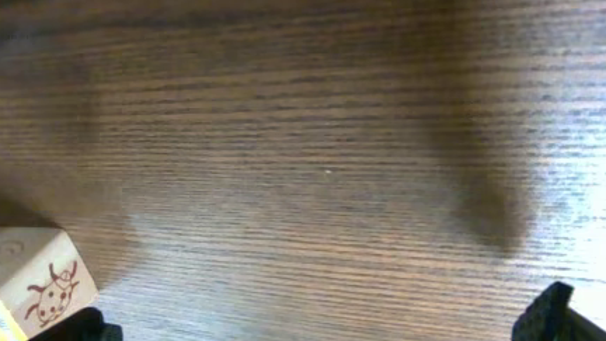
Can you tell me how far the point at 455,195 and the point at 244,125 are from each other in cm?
5.4

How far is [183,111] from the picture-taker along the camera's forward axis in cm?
11.9

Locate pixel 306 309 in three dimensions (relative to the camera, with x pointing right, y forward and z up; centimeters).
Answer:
(0.1, 14.2, -4.3)

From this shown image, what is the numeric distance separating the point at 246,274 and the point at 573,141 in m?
0.096

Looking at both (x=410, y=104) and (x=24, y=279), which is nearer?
(x=410, y=104)

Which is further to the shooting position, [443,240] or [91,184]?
[91,184]

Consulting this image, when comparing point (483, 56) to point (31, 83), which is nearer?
point (483, 56)

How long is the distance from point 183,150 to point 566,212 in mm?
96

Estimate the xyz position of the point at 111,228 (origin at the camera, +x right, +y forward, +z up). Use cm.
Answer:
(-6.4, 15.1, -1.9)

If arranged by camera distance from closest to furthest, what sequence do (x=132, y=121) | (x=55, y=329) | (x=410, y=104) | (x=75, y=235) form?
(x=55, y=329)
(x=410, y=104)
(x=132, y=121)
(x=75, y=235)

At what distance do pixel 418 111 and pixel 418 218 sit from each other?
0.029 meters

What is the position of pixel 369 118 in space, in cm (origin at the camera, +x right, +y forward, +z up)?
(1.5, 10.5, 1.2)

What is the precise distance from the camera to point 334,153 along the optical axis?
113 millimetres

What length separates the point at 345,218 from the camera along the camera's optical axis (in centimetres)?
12.1

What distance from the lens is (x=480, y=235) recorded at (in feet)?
0.367

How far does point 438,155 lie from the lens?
0.105 meters

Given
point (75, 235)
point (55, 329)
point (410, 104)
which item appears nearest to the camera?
point (55, 329)

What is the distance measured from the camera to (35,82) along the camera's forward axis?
0.128 meters

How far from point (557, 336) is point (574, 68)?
50 mm

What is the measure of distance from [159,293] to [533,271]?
12.0cm

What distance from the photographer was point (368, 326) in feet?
0.455

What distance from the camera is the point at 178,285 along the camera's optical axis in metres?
0.155

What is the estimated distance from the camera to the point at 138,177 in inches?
5.31
